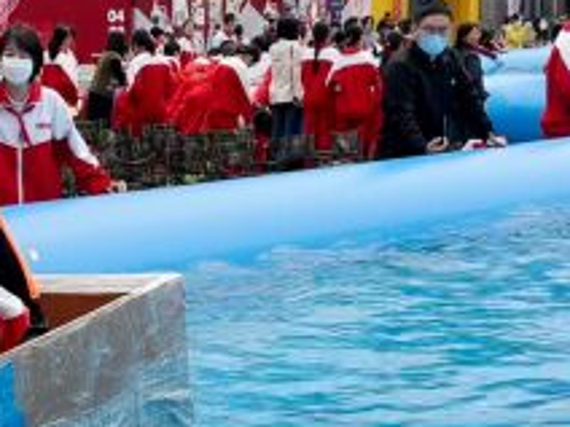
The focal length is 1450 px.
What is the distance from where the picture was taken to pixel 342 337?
643 centimetres

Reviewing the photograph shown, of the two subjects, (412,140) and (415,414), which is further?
(412,140)

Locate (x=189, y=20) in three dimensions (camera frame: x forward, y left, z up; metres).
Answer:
(25.57, 1.67, 3.37)

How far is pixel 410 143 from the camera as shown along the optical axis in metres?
9.62

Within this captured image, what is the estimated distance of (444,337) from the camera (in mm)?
6497

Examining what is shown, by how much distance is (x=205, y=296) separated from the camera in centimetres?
709

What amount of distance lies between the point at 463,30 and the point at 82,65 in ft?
31.7

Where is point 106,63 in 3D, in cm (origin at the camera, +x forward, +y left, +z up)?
(1231, 151, 128)

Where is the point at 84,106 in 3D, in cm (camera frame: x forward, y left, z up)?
(1226, 169, 92)

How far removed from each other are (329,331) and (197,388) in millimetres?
1095

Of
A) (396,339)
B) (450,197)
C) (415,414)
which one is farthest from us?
(450,197)

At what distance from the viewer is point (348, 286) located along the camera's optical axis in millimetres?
7489

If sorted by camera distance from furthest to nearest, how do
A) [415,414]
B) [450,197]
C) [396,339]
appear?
[450,197] → [396,339] → [415,414]

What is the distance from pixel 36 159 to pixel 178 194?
3.05 feet

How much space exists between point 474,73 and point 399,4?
25.0m

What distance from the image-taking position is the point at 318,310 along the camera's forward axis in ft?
22.7

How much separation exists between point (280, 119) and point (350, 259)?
186 inches

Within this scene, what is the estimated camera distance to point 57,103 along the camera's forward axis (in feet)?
23.5

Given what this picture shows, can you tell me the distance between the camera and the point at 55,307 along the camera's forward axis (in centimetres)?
451

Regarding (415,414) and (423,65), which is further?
(423,65)

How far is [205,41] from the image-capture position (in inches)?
991

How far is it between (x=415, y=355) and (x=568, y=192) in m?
3.93

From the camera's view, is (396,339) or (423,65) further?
(423,65)
